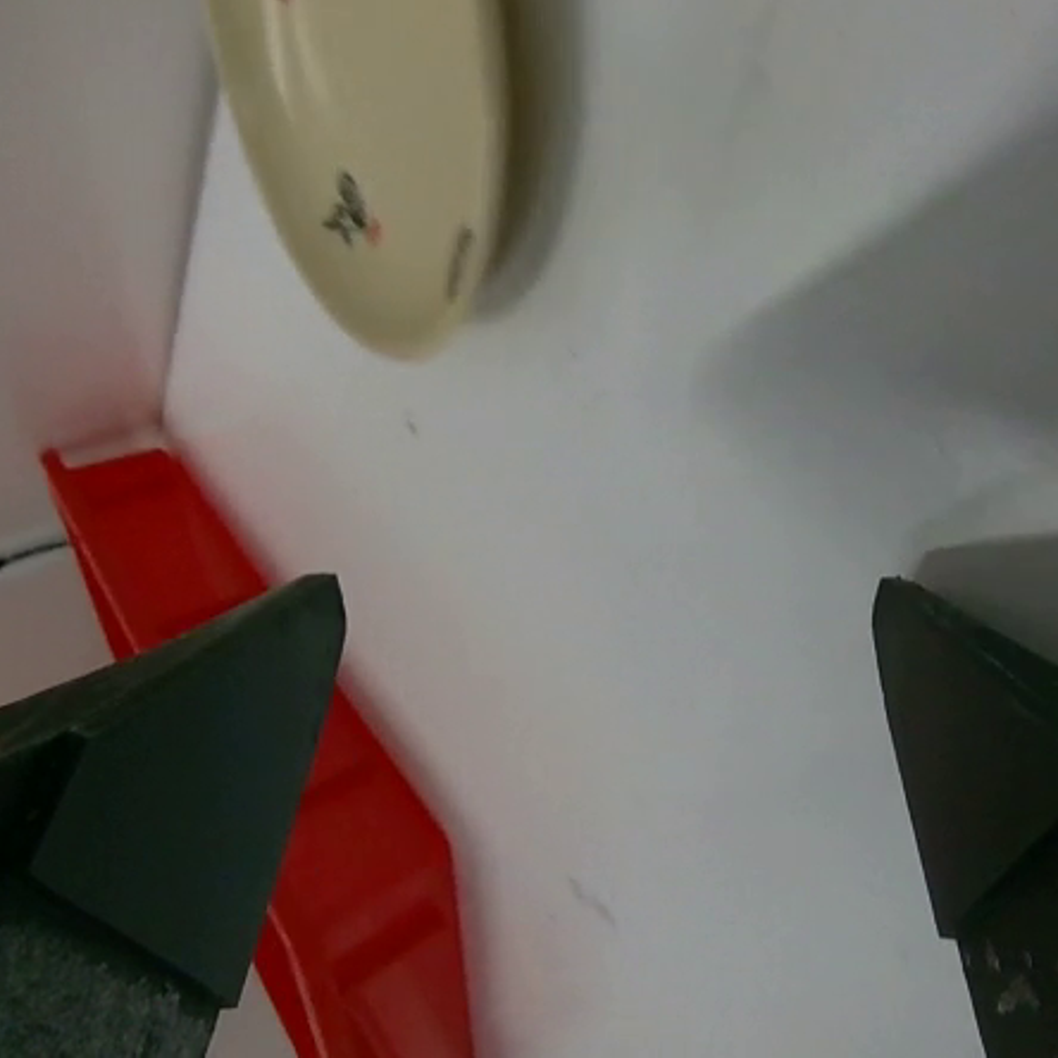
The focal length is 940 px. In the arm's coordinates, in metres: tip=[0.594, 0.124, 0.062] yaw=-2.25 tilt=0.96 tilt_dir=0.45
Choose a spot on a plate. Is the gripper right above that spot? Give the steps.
Plate: at (358, 22)
Going straight down, the gripper lands at: (777, 522)
Error right in the image ≈ -0.138 m
Error up in the image ≈ 0.076 m
Image right, in the arm's axes = (cos(yaw), sin(yaw)) = (cos(-2.25), sin(-2.25)) = (-0.628, -0.778)
Image up, in the arm's axes = (-sin(yaw), cos(yaw)) = (0.778, -0.628)
Move = error right · image right + error up · image up = -0.138 · (-0.628, -0.778) + 0.076 · (0.778, -0.628) = (0.146, 0.060) m
New position = tip + move = (0.594, 0.124) + (0.146, 0.060) = (0.740, 0.184) m
Distance to move = √(0.146² + 0.060²) = 0.158 m
Lined up (within 0.02 m)? 0.158 ≥ 0.02, so no
